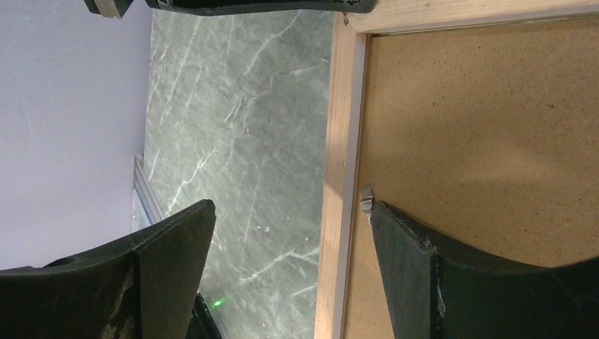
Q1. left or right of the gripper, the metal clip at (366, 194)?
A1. right

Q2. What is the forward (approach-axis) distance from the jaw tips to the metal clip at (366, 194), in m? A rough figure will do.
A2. 0.01

